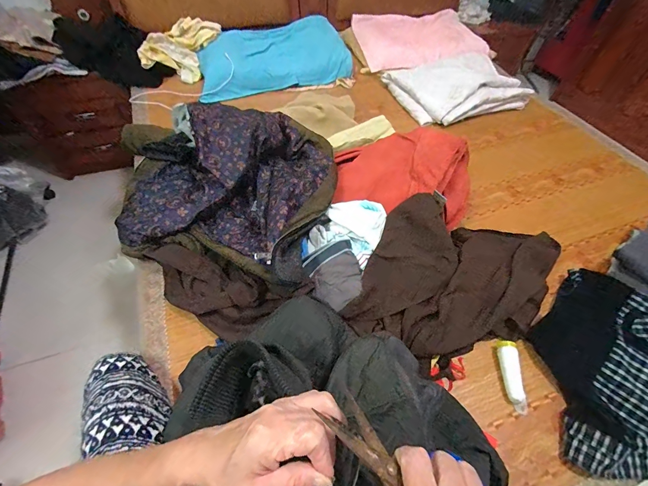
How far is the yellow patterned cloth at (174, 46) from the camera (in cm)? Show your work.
Edge pixels: (137, 51), (201, 73)
True size ≈ 30.1 cm
Size in the image = √((201 − 137)² + (73 − 51)²) = 68 px
Focal length ≈ 310 px
Depth = focal length × true size / size in the image = 310 × 30.1 / 68 = 137.2 cm
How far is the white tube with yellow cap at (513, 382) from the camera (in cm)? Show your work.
Edge pixels: (505, 340), (520, 414)
True size ≈ 16.2 cm
Size in the image = √((520 − 505)² + (414 − 340)²) = 76 px
Depth = focal length × true size / size in the image = 310 × 16.2 / 76 = 66.1 cm
